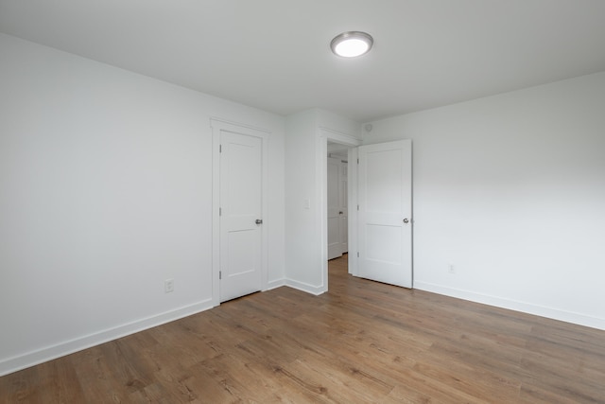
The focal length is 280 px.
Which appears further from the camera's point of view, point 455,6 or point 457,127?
point 457,127

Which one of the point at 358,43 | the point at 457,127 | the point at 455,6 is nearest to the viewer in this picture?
the point at 455,6

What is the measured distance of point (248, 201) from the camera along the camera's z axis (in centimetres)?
372

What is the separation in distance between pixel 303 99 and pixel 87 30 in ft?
6.95

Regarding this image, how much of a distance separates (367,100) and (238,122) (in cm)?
165

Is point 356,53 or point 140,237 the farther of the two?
point 140,237

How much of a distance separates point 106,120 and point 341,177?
466 cm

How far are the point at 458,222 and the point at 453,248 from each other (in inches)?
13.5

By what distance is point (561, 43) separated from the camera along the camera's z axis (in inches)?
86.5

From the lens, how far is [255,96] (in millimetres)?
3312

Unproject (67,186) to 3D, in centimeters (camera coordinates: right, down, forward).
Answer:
(-198, -13, 234)

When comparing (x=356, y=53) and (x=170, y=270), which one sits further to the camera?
(x=170, y=270)

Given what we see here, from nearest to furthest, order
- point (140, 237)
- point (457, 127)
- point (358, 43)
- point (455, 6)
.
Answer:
point (455, 6) → point (358, 43) → point (140, 237) → point (457, 127)

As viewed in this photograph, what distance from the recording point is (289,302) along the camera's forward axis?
3.45 metres

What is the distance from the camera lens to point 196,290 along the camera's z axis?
10.4ft

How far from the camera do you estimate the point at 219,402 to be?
1.77m

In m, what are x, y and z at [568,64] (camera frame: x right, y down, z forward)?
(2.45, -1.26, 2.56)

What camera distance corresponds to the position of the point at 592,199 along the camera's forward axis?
2766 mm

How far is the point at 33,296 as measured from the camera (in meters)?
2.19

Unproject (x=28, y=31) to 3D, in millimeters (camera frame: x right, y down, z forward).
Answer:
(-2020, -1256, 2049)

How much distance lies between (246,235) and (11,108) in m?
2.44

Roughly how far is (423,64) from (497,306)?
9.37ft

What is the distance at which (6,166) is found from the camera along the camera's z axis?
6.85 feet
